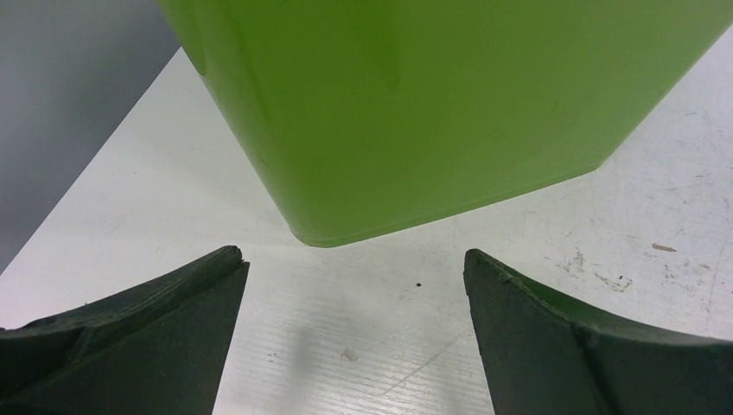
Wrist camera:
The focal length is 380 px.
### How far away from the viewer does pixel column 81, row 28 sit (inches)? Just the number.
11.4

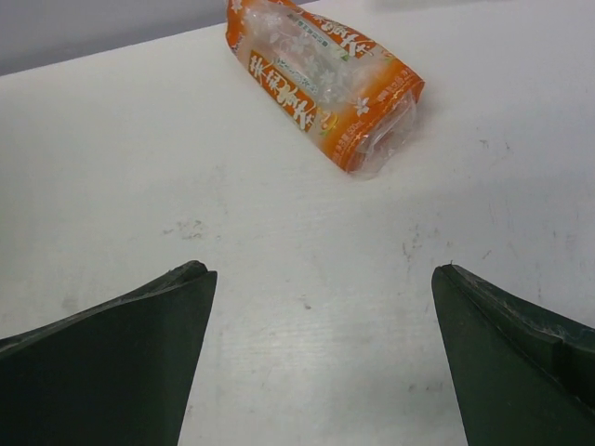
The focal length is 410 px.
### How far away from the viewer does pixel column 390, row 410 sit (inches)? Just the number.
9.8

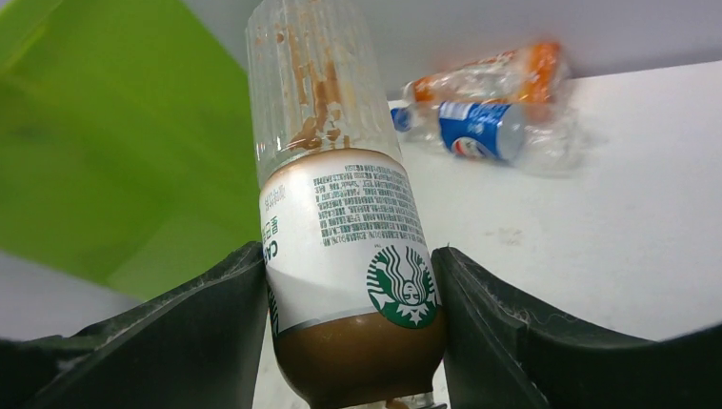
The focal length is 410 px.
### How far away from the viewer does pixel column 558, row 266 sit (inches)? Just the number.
14.3

